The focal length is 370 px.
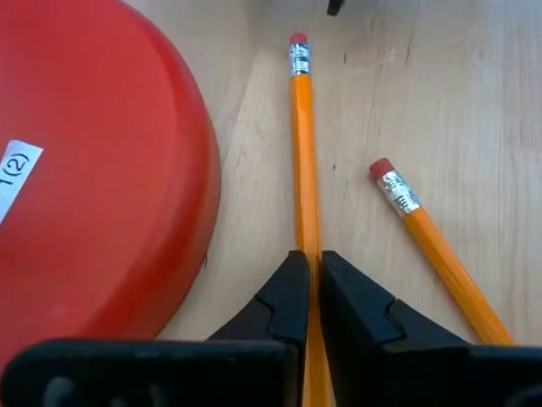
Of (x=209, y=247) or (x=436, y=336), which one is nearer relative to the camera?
(x=436, y=336)

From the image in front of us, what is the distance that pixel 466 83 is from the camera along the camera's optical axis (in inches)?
5.37

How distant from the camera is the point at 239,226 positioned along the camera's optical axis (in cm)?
11.9

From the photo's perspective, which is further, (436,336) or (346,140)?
(346,140)

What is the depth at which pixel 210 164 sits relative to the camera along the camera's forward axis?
116 millimetres

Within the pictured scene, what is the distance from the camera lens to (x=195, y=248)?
10.8cm

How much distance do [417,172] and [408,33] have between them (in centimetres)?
6.1

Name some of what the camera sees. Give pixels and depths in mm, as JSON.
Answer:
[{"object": "pencil", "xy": [303, 147], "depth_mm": 122}]

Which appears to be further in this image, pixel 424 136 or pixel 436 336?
pixel 424 136

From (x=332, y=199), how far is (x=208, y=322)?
5.5 cm

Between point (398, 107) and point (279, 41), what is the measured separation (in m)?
0.054

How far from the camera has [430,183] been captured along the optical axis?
0.122m

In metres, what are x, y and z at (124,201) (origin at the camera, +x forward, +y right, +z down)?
(0.096, -0.038, 0.000)

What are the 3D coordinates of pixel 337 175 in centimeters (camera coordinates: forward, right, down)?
(12.4, 2.2, -0.9)

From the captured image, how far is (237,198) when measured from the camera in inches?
4.81

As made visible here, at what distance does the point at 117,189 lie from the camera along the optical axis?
9.7cm

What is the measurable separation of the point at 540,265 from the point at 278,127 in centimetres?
9.6

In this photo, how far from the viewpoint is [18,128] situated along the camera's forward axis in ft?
0.338
